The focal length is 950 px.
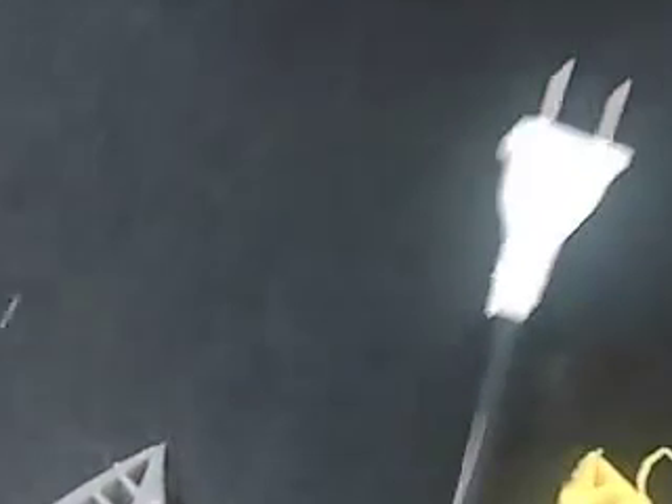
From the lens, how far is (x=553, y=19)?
0.696ft

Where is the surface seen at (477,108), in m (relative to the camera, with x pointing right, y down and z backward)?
(0.031, -0.031, -0.214)

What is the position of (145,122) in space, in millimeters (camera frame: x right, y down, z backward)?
(-42, -28, -212)

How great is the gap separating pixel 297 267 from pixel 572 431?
0.244 ft

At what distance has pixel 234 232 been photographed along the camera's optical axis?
21.5cm

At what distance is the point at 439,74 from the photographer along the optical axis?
21.3 cm

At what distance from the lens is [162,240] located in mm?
215

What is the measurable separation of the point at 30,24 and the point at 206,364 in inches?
3.31

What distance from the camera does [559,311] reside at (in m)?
0.22

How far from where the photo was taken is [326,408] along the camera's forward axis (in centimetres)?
22.1

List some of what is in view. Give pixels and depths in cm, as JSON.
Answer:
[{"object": "two-prong plug", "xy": [547, 196], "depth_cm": 21.7}]

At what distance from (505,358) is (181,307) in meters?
0.07

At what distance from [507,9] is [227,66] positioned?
0.06 m

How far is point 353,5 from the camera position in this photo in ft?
0.69

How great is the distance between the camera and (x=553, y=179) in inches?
8.51
